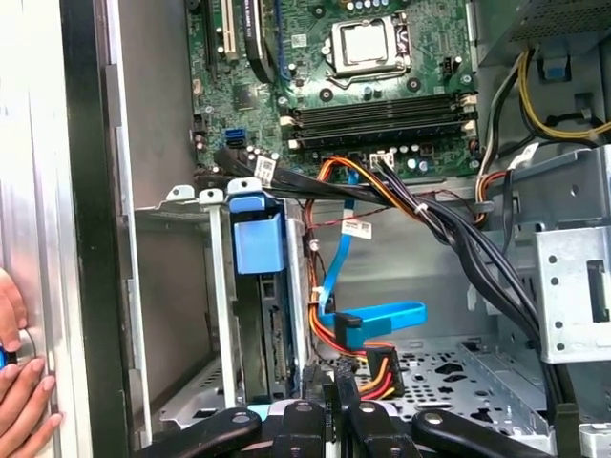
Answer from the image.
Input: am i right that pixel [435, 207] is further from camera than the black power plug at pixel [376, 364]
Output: Yes
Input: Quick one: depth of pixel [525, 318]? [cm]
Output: About 20.4 cm.
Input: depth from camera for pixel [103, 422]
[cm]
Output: Roughly 18.1 cm.
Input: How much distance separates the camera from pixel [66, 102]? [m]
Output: Close to 0.183 m.
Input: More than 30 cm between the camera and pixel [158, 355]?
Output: No
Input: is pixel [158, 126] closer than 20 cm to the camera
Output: No
